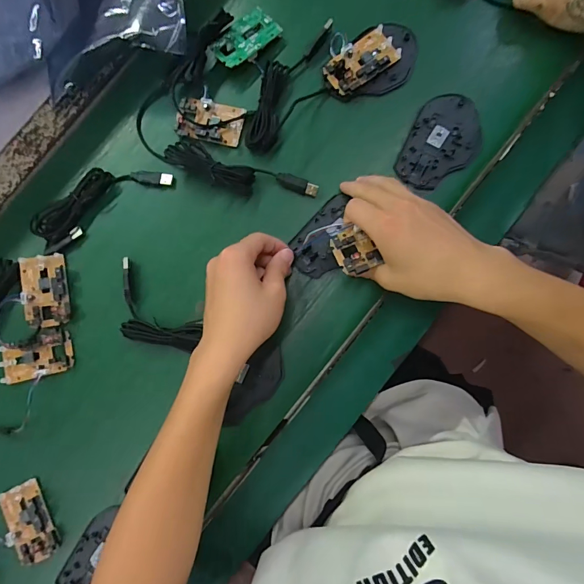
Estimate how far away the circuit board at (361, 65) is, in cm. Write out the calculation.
Opposite edges: (326, 84), (392, 38)
Actual size ≈ 8.8 cm
Size in pixels = √((392 − 326)² + (84 − 38)²) = 80 px
Focal length ≈ 380 px
Depth = focal length × actual size / size in pixels = 380 × 8.8 / 80 = 41.8 cm
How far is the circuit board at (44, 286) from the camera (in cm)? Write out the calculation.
Opposite edges: (44, 255), (44, 328)
Actual size ≈ 7.9 cm
Size in pixels = 328 − 255 = 73 px
Depth = focal length × actual size / size in pixels = 380 × 7.9 / 73 = 41.1 cm
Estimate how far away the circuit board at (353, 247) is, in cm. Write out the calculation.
Opposite edges: (343, 226), (366, 272)
Actual size ≈ 4.9 cm
Size in pixels = √((366 − 343)² + (272 − 226)²) = 51 px
Depth = focal length × actual size / size in pixels = 380 × 4.9 / 51 = 36.5 cm
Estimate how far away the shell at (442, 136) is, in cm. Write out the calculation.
Opposite edges: (463, 95), (417, 192)
Actual size ≈ 11.5 cm
Size in pixels = √((463 − 417)² + (192 − 95)²) = 107 px
Depth = focal length × actual size / size in pixels = 380 × 11.5 / 107 = 40.8 cm
